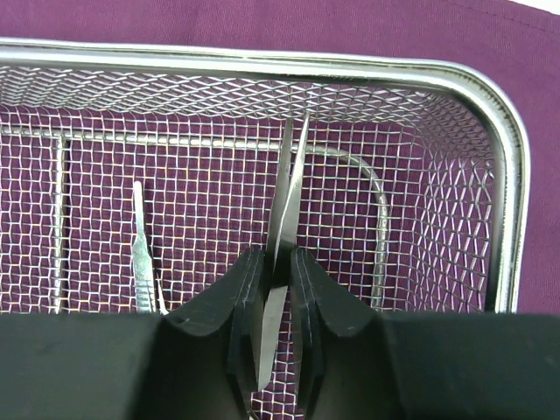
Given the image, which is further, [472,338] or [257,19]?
[257,19]

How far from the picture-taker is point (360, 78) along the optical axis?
86mm

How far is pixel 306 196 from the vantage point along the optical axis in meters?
0.150

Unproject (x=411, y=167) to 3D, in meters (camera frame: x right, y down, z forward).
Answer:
(0.057, -0.018, 0.147)

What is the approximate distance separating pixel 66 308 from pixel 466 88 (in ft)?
0.603

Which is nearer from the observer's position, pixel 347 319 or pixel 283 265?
pixel 347 319

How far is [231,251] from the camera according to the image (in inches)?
6.05

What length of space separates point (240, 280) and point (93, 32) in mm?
135

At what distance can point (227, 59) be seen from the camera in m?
0.088

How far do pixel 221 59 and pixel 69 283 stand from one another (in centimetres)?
13.4

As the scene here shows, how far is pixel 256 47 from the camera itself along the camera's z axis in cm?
14.9

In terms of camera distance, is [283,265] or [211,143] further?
[211,143]

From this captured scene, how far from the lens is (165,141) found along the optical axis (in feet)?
0.500

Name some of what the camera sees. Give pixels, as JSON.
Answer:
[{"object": "rectangular wire-mesh tray", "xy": [516, 176]}]

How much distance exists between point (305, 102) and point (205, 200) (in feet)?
0.212

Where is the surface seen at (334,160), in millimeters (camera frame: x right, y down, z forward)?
(24, -21, 149)

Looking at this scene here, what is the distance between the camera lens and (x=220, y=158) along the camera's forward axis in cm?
15.1

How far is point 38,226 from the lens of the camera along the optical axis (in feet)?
0.530
